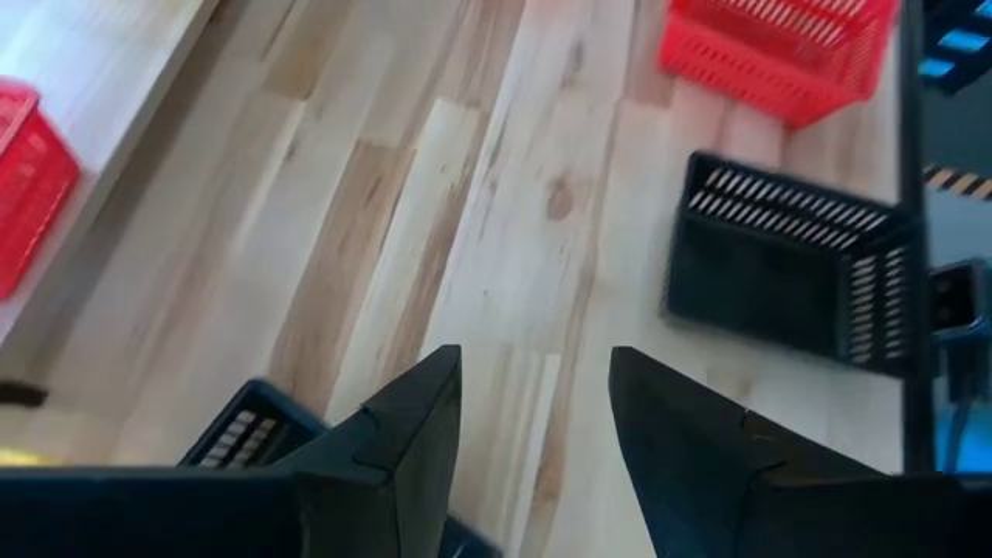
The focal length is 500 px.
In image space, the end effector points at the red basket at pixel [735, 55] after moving up.
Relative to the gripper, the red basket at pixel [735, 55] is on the right.
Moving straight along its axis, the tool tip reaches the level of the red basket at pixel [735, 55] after 29.1 cm.
